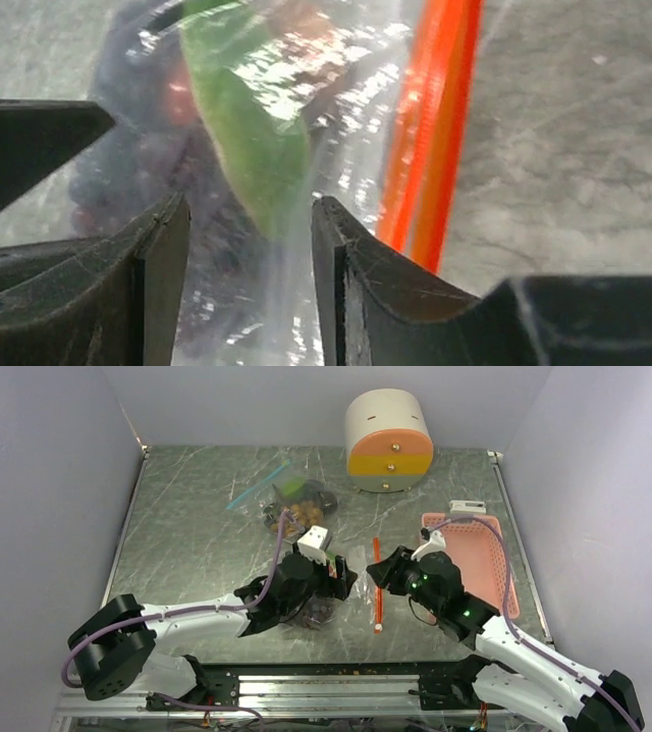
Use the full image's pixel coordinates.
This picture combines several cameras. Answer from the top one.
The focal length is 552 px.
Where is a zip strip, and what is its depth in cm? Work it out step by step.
Location: (441, 88)
Endpoints: (410, 61), (473, 72)
Size in pixels = √((473 − 410)² + (72 − 61)²) = 64 px
Physical size ≈ 2.2 cm
Depth = focal length × physical size ÷ size in pixels = 552 × 2.2 ÷ 64 = 19.0 cm
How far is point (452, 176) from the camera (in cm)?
19.0
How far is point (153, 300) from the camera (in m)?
0.101
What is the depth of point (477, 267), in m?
0.251
